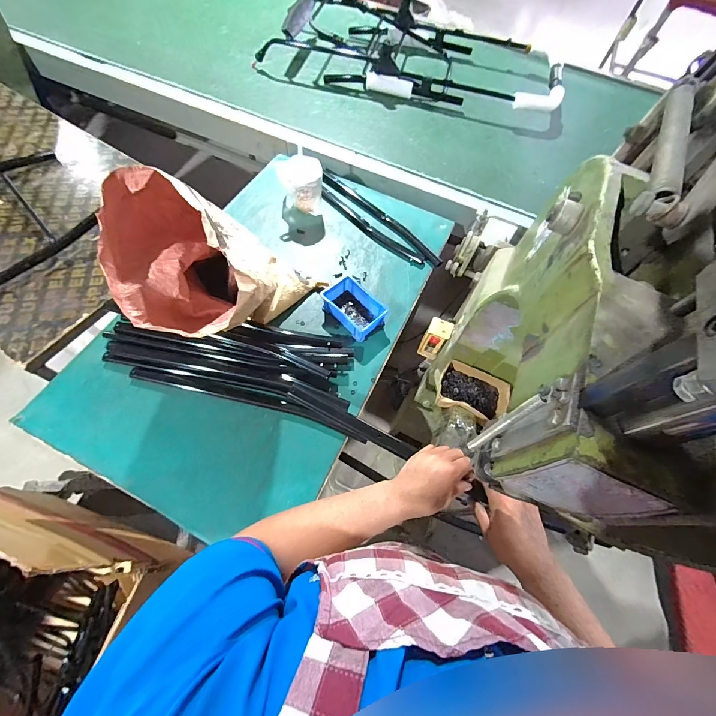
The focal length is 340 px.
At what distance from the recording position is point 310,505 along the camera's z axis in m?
0.410

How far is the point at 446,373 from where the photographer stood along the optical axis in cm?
72.4

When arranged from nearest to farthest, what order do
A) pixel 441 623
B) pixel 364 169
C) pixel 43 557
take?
pixel 441 623 → pixel 43 557 → pixel 364 169

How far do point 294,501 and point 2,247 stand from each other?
1.014 meters

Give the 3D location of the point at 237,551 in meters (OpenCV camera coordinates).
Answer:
(-0.119, 0.191, 0.334)

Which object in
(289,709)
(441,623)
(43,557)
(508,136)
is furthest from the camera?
(508,136)

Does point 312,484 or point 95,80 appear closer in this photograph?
point 312,484

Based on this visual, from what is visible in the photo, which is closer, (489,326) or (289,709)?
(289,709)

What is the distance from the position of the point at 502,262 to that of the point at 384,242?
405 millimetres

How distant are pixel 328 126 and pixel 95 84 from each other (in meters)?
0.996

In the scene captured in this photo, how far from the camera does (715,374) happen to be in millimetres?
137

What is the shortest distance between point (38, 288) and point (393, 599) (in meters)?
1.063

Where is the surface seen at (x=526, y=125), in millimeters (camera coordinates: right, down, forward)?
(625, -863, 1253)

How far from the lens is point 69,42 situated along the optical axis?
4.425ft

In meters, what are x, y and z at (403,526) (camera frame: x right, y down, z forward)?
(0.178, 0.656, 1.310)

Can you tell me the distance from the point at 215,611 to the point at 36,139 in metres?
1.547

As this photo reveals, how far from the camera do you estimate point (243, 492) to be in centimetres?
63.9

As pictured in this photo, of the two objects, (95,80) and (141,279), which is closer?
(141,279)

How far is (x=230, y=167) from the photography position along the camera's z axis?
90.90 inches

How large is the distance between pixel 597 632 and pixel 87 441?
86.0cm

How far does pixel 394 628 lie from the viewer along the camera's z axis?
0.727 feet

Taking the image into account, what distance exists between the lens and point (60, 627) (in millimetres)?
1043

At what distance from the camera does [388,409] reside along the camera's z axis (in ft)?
4.732
